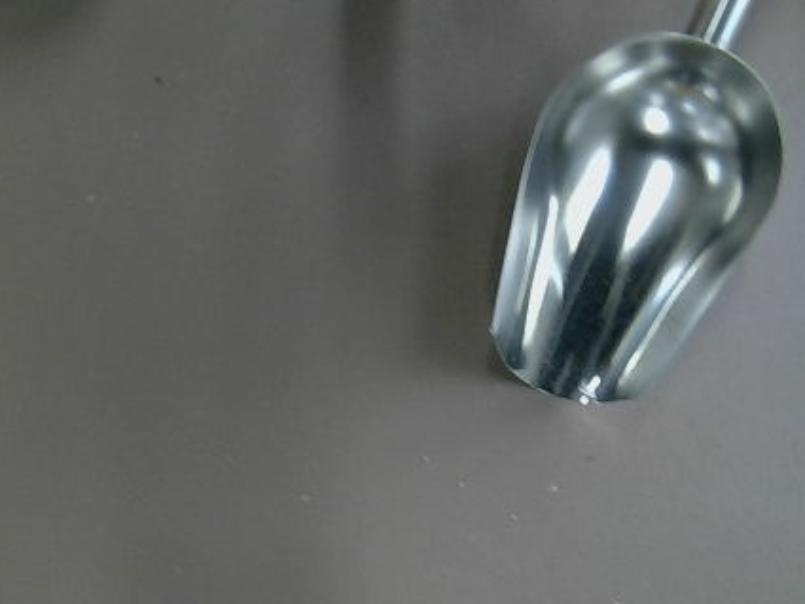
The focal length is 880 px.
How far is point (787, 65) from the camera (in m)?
0.38
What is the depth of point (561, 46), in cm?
37.8
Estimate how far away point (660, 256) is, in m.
0.35
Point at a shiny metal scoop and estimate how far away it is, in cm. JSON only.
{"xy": [654, 163], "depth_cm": 35.1}
